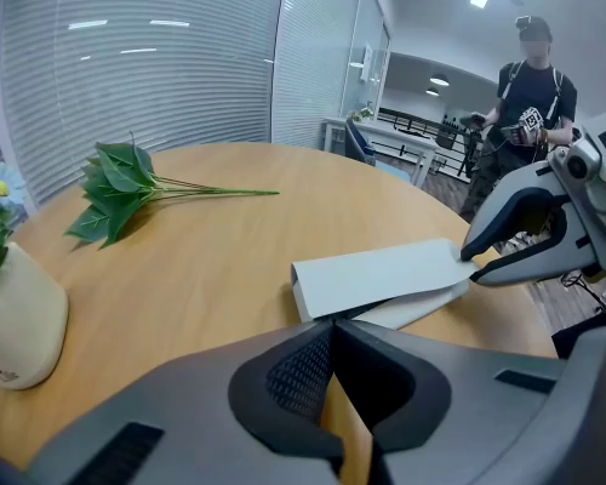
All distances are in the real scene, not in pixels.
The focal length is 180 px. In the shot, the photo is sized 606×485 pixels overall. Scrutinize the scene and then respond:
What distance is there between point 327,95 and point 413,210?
1.650m

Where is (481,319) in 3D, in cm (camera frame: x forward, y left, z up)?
(12.4, -17.4, -8.1)

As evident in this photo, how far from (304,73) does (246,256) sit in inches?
56.27

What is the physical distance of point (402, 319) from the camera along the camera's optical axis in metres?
0.124

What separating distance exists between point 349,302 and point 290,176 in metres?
0.287

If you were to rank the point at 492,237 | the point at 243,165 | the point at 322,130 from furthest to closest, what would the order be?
the point at 322,130 > the point at 243,165 > the point at 492,237

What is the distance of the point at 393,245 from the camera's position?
0.679ft

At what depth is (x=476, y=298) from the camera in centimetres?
14.3

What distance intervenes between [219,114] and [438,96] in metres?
5.772

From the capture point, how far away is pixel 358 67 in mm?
1560

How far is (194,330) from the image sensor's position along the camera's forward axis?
126 millimetres

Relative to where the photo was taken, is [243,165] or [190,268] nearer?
[190,268]

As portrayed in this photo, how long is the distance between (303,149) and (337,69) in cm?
151.5

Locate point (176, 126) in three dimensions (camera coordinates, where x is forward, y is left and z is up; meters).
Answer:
(0.575, 0.502, 0.431)

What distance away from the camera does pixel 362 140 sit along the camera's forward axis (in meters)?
1.058

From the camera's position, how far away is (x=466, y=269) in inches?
5.00

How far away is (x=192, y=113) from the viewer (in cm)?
59.8

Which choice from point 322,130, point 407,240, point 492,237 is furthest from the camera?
point 322,130

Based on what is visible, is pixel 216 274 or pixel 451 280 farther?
pixel 216 274

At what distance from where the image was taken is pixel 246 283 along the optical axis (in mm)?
161

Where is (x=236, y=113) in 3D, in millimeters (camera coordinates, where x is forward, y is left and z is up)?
(773, 343, 623)

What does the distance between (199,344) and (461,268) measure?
0.732ft

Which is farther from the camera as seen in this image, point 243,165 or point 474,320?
point 243,165
